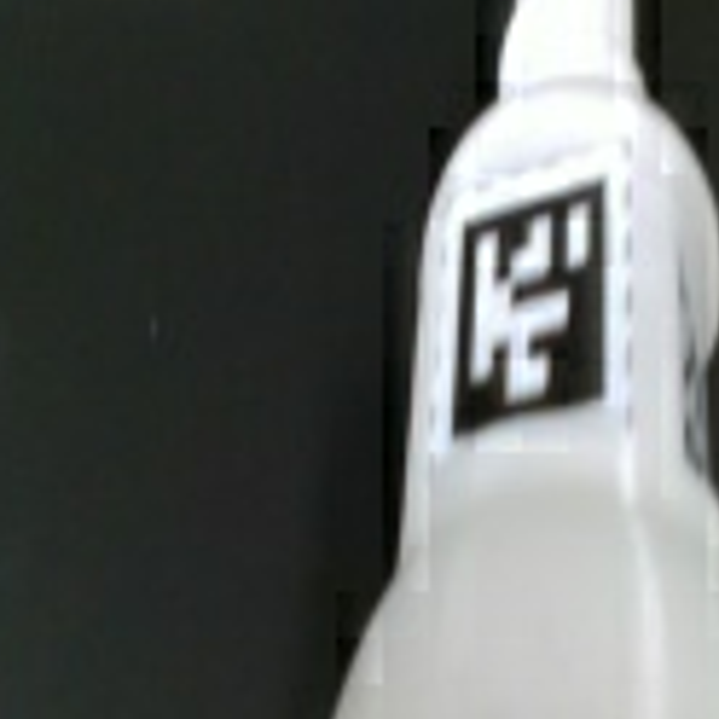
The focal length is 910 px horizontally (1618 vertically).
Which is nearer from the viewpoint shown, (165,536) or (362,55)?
(165,536)

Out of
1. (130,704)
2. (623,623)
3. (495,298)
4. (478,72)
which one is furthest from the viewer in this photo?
(478,72)

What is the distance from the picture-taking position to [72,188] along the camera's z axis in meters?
0.18

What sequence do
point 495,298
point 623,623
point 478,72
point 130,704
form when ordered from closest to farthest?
point 623,623 < point 495,298 < point 130,704 < point 478,72

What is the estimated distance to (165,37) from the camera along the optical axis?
0.608ft

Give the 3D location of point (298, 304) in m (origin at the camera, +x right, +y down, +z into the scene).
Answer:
(-0.011, -0.005, 0.167)

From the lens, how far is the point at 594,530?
9.3 centimetres

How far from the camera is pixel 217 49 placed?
0.18 m

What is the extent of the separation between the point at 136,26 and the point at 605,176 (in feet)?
0.35

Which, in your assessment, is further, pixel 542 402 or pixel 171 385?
pixel 171 385

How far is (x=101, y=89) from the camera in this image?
0.603ft

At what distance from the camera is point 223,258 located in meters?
0.17

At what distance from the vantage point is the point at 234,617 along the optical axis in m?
0.15

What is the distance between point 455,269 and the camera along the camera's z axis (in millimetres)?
116

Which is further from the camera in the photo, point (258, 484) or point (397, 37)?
point (397, 37)

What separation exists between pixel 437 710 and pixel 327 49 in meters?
0.11

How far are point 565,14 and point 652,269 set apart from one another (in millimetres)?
34

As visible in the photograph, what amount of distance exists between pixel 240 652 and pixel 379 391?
3.4 centimetres

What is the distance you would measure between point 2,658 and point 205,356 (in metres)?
0.04

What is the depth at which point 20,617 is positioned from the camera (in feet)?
0.52

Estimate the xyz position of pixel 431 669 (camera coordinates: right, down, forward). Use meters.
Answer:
(0.007, 0.018, 0.092)

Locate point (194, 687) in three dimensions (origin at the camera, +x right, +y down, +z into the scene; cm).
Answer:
(-2.6, 3.0, 15.2)

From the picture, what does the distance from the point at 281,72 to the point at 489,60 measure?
0.04m
